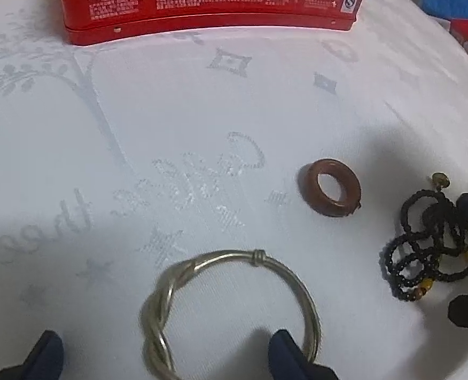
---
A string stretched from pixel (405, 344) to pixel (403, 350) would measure 0.003 metres.
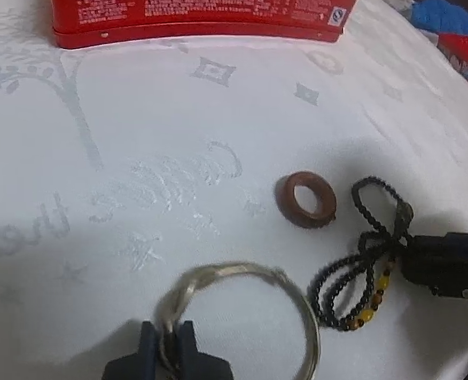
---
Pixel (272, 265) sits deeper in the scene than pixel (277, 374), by 0.025 metres.
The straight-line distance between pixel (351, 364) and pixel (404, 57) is 0.353 metres.
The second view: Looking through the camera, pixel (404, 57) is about 0.335 metres away.
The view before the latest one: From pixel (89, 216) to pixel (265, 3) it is 0.202 metres.
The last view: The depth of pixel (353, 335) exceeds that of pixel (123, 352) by 0.028 metres.
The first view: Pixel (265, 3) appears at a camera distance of 0.224 metres.
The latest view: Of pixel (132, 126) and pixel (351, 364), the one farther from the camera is pixel (132, 126).
